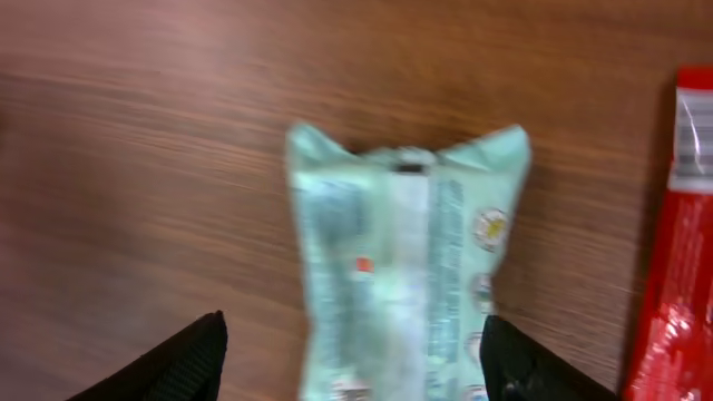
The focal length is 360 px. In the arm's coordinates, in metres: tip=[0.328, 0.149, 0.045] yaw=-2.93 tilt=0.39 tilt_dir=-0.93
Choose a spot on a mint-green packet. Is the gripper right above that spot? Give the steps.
Mint-green packet: pixel (401, 280)
Where the gripper would land: (367, 295)
Gap right in the picture ≈ 0.012 m
Gap up in the picture ≈ 0.007 m
Picture right, in the arm's axes = (cos(yaw), sin(yaw)) = (cos(-2.93), sin(-2.93)) = (-0.978, -0.210)
Picture up, in the arm's axes = (-sin(yaw), cos(yaw)) = (0.210, -0.978)
Move = gap right · picture right + gap up · picture up = 0.012 · (-0.978, -0.210) + 0.007 · (0.210, -0.978) = (-0.010, -0.009) m
Goal = tip + move = (0.328, 0.149) + (-0.010, -0.009) = (0.318, 0.140) m
Length of the move = √((-0.010)² + (-0.009)²) = 0.013 m
Lined up (within 0.02 m)? 0.013 < 0.02, so yes
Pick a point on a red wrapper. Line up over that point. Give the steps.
Red wrapper: pixel (680, 256)
Where the gripper would land: (367, 295)
Gap right in the picture ≈ 0.104 m
Gap up in the picture ≈ 0.014 m
Picture right, in the arm's axes = (cos(yaw), sin(yaw)) = (cos(-2.93), sin(-2.93)) = (-0.978, -0.210)
Picture up, in the arm's axes = (-sin(yaw), cos(yaw)) = (0.210, -0.978)
Move = gap right · picture right + gap up · picture up = 0.104 · (-0.978, -0.210) + 0.014 · (0.210, -0.978) = (-0.099, -0.036) m
Goal = tip + move = (0.328, 0.149) + (-0.099, -0.036) = (0.229, 0.113) m
Length of the move = √((-0.099)² + (-0.036)²) = 0.105 m
Already lined up (within 0.02 m)? 0.105 ≥ 0.02, so no
